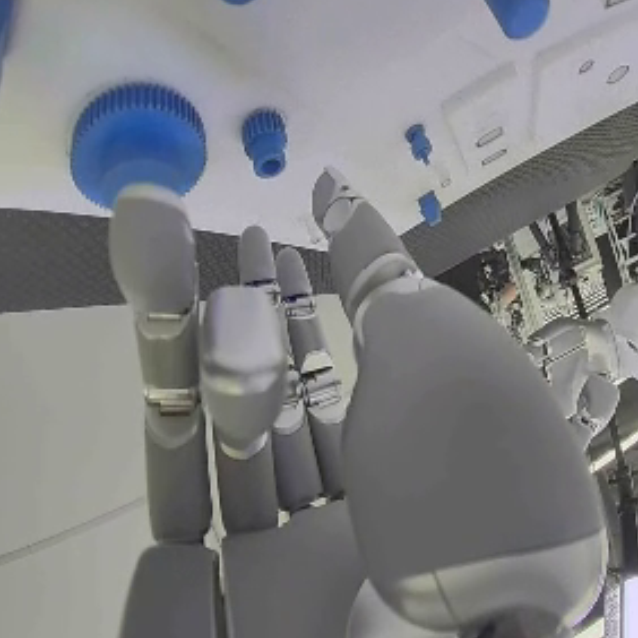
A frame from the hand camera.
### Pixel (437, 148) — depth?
about 210 mm

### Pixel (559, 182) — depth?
about 365 mm

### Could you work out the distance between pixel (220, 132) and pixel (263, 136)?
about 23 mm

